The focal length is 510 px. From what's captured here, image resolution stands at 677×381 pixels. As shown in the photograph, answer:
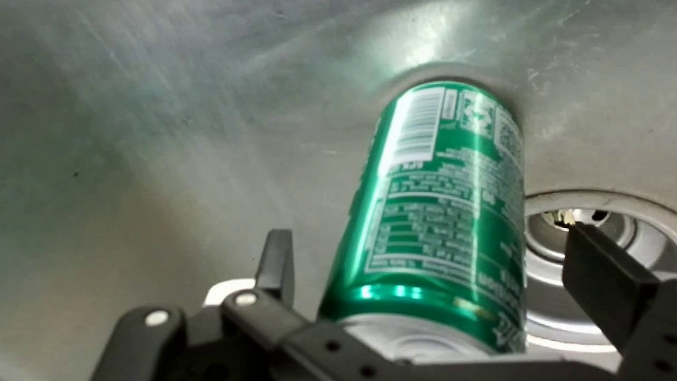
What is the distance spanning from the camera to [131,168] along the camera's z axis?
20.7 cm

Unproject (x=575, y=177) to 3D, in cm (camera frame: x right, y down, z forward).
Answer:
(9.1, -0.5, 19.6)

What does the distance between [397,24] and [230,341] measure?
0.116 metres

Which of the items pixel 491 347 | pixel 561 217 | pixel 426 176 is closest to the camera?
pixel 491 347

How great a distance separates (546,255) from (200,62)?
181 mm

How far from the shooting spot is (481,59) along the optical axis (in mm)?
174

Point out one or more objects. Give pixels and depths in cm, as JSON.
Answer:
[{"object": "drain", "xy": [655, 235], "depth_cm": 21.3}]

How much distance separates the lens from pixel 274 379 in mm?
99

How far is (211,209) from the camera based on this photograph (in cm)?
23.7

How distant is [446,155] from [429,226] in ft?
0.098

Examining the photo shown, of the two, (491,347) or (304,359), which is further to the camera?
(491,347)

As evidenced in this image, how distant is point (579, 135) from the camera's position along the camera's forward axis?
0.183 metres

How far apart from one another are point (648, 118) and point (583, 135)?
0.020 m

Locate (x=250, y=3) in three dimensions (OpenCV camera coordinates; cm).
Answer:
(-3.1, -6.7, 18.1)

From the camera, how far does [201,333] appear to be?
11.2 cm

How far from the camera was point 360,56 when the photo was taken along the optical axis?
0.183 m

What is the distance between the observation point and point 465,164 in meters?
0.153

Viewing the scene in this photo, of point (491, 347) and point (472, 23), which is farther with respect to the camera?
point (472, 23)
